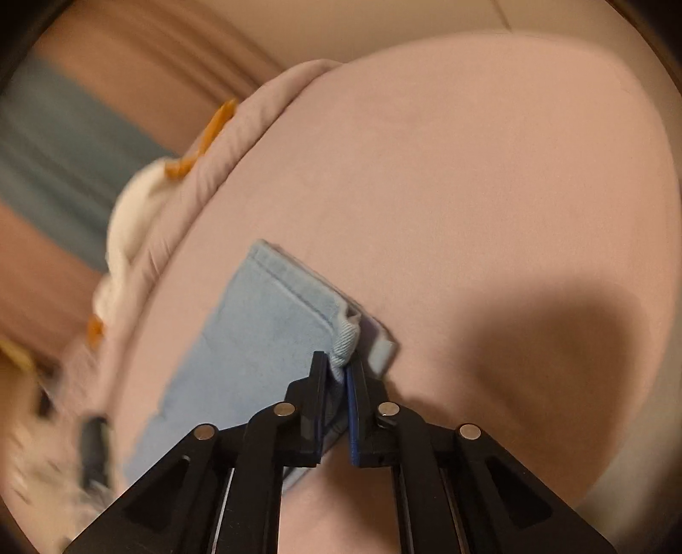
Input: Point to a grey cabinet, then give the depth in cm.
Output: not in this picture
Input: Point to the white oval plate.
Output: can't see any white oval plate
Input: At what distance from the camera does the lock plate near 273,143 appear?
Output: lock plate not found
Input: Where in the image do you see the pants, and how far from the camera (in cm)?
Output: 264,333, 16.9 centimeters
